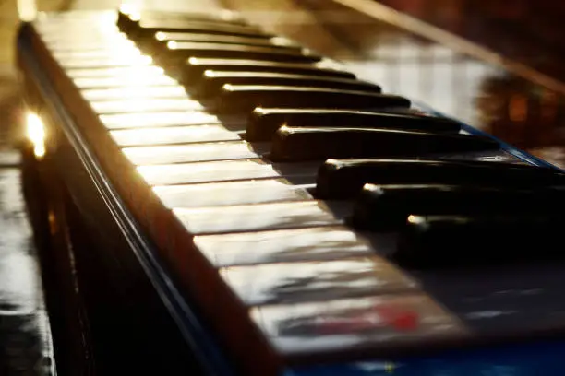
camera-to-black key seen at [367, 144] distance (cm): 53.5
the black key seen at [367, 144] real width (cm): 1.0
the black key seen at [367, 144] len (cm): 8.3
